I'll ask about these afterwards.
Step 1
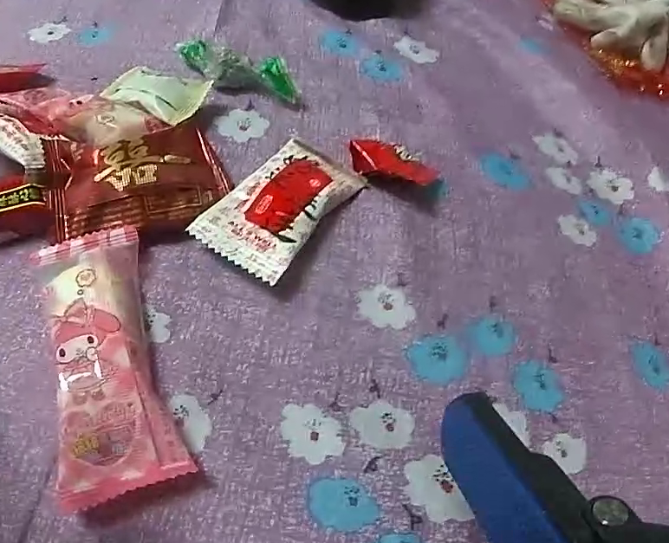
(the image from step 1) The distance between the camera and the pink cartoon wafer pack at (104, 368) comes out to 144 mm.
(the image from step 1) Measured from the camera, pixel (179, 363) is 168 mm away.
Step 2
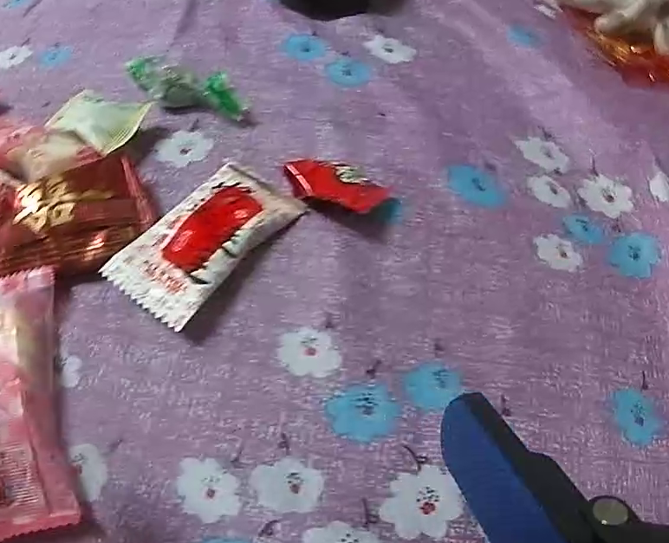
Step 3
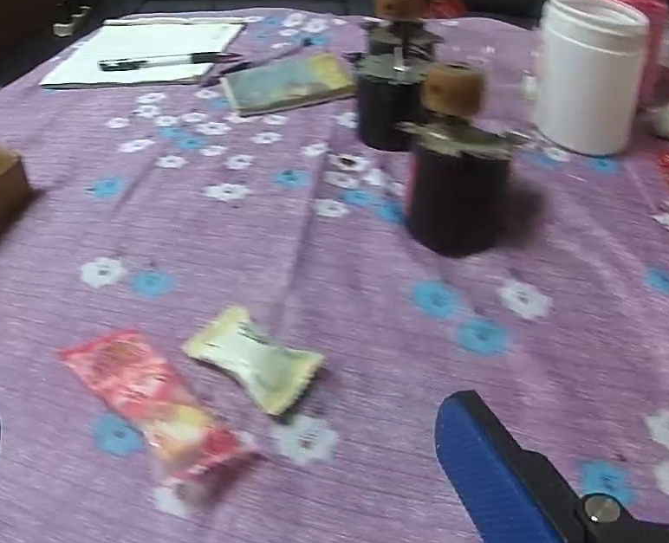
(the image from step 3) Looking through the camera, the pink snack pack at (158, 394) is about 204 mm away.
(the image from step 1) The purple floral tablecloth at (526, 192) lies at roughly 248 mm from the camera.
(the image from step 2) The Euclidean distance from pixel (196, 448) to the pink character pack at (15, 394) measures 59 mm.
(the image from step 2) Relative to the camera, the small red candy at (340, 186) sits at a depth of 200 mm.
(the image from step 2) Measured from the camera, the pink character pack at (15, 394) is 137 mm away.
